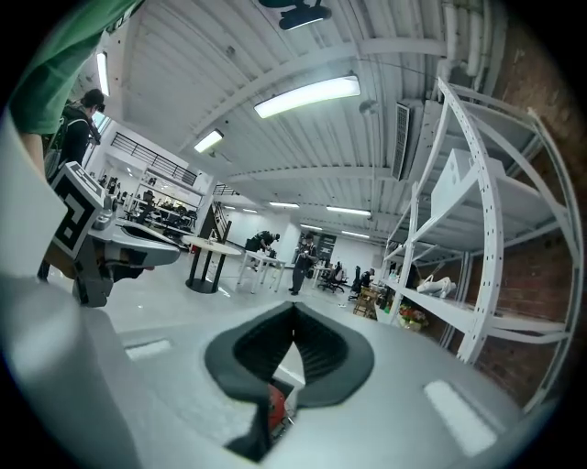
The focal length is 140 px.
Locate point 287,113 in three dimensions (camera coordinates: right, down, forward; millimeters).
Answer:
(-97, -1779, 1650)

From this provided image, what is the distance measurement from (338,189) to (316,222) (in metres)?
1.933

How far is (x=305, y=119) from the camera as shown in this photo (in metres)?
1.698

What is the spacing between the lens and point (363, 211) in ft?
10.759

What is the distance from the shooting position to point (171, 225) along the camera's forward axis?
3.062 m

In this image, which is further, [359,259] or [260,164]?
[359,259]

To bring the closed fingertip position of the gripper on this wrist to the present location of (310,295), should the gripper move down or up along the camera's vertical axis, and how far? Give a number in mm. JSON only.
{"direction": "down", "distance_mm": 1681}

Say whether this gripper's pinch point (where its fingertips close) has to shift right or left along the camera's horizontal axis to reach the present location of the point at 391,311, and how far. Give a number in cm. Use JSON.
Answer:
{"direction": "right", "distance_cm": 81.9}

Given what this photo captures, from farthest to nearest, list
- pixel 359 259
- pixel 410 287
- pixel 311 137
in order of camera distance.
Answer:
pixel 359 259 > pixel 311 137 > pixel 410 287

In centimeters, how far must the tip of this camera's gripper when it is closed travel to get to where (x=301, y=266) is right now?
333.3

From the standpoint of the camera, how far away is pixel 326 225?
5.033 metres

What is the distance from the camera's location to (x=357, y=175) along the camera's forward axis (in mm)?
2313

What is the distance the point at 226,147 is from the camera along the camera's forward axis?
2.762 metres

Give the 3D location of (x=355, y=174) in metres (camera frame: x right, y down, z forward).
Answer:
(1.139, -1.106, 2.333)

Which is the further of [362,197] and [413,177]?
[362,197]

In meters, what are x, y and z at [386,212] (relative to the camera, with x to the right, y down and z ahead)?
(2.794, -0.632, 3.704)

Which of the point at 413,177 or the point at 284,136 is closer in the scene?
the point at 413,177

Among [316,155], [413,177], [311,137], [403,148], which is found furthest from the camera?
[316,155]

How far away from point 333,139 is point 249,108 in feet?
4.623

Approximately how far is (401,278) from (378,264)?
443.8 centimetres

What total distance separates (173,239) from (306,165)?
4.053 m

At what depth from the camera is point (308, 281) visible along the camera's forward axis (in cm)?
543.4

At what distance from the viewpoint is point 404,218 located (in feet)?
4.853

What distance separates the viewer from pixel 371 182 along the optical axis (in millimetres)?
2685

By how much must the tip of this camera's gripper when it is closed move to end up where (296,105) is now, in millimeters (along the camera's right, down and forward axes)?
(34, -1411, 1046)

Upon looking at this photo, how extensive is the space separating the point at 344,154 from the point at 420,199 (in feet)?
5.348

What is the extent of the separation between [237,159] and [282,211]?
2.388m
